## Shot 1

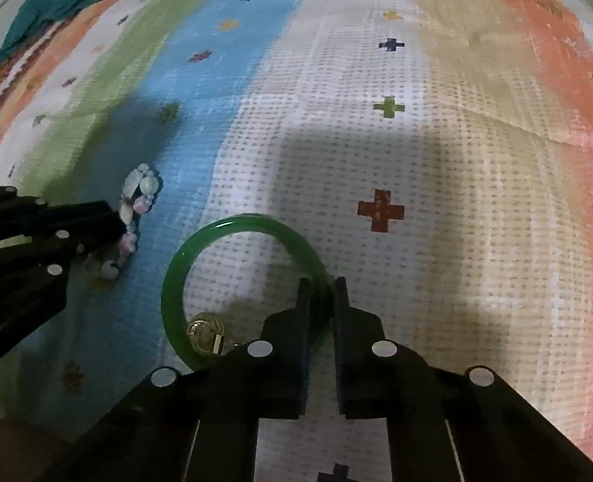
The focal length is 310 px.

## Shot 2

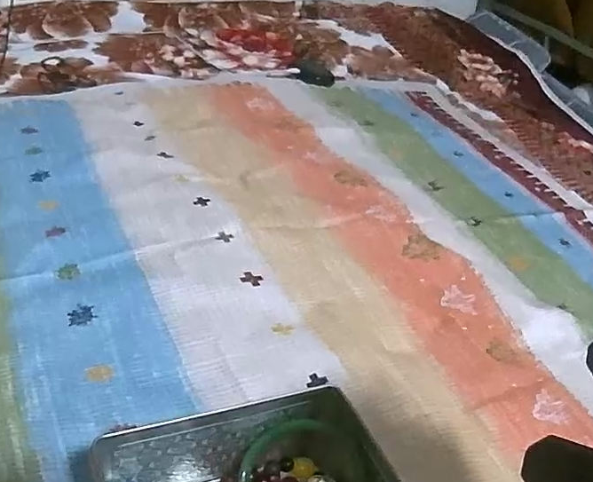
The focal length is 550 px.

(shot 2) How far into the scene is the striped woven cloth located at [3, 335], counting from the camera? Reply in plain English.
Estimated at 35.5cm.
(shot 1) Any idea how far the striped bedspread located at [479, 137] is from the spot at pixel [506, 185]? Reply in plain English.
2.9cm
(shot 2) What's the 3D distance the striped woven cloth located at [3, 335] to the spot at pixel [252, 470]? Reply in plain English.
Estimated: 21.2cm.
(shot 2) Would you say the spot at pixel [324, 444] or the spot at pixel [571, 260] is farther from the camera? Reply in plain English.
Farther: the spot at pixel [571, 260]
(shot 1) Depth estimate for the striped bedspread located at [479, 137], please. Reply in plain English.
13.0cm from the camera.
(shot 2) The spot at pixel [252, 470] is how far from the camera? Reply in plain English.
29.3cm from the camera.
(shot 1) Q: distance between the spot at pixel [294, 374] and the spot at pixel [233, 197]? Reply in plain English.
About 9.4cm, straight-line.
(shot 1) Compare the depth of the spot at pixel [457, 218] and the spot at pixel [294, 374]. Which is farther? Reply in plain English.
The more distant is the spot at pixel [457, 218].
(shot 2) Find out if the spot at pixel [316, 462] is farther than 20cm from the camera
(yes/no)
Yes
